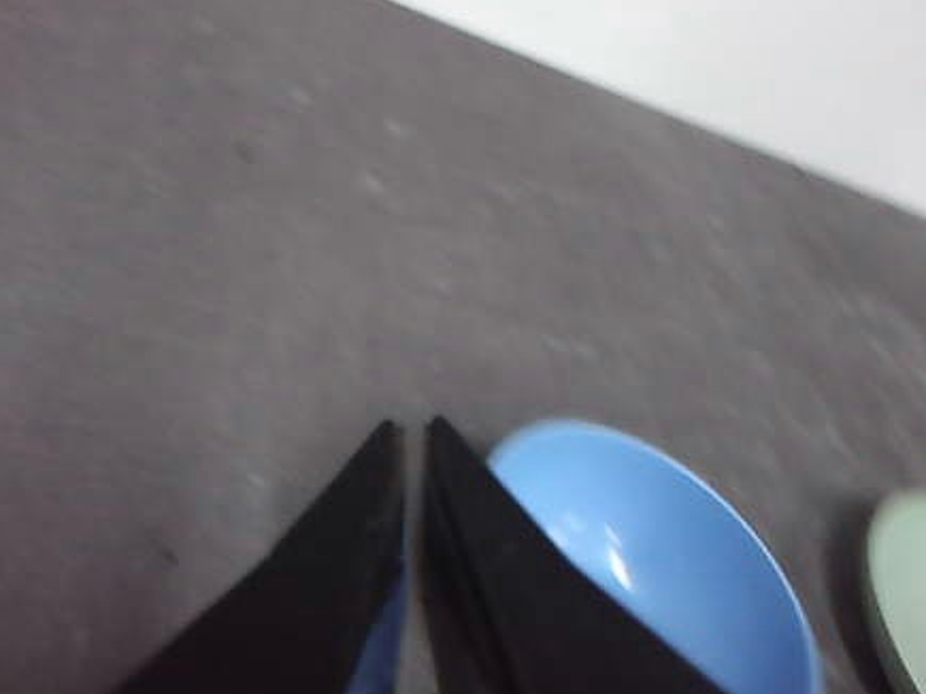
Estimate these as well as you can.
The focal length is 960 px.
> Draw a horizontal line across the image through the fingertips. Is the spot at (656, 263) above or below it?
The spot at (656, 263) appears above the fingertips in the image.
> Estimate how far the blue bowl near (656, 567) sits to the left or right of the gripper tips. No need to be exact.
9cm to the right, approximately.
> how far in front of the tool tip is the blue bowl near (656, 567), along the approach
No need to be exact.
Still 21cm.
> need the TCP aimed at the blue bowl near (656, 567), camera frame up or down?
Shift down.
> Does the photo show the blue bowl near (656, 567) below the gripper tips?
Yes.
